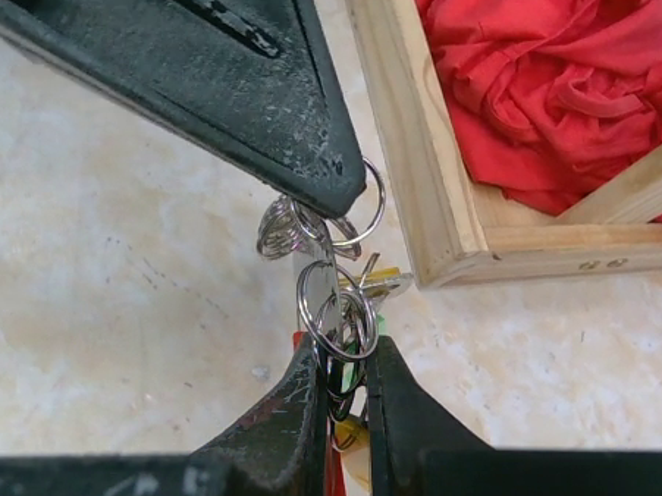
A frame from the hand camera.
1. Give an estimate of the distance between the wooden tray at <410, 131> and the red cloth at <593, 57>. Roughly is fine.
Roughly 12 cm.
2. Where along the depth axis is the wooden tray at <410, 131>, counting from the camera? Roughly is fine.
Roughly 33 cm.
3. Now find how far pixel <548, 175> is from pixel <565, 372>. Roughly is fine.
Roughly 12 cm.
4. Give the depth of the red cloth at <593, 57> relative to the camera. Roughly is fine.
Roughly 34 cm.
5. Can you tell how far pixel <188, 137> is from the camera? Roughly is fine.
Roughly 12 cm.
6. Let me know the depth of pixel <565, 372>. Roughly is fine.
Roughly 34 cm.
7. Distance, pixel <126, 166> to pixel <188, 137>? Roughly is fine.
Roughly 20 cm.
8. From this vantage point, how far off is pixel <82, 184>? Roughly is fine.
Roughly 29 cm.
